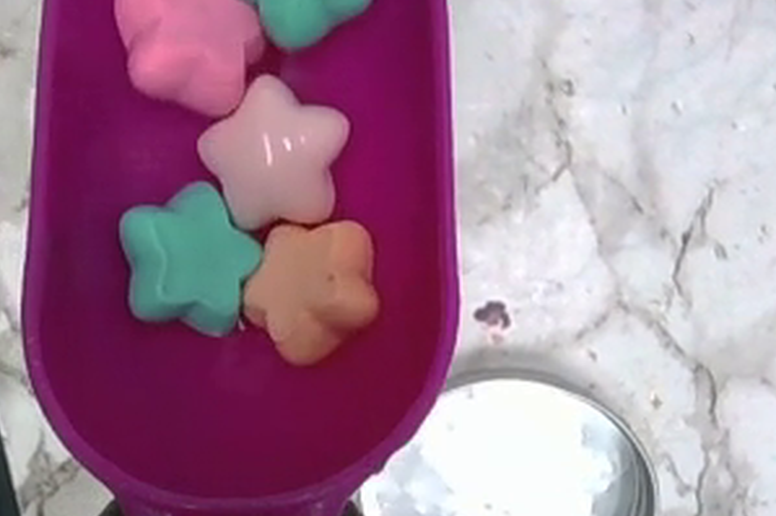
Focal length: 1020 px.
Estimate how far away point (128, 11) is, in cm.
14.9
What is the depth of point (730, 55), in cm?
24.5
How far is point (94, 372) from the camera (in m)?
0.133
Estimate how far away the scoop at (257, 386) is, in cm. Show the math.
Real size: about 5.0 cm
Edges: (35, 386), (439, 386)
Size in the image = 439 - 35 = 404 px
Depth = focal length * real size / size in the image = 1020 * 5.0 / 404 = 12.6 cm
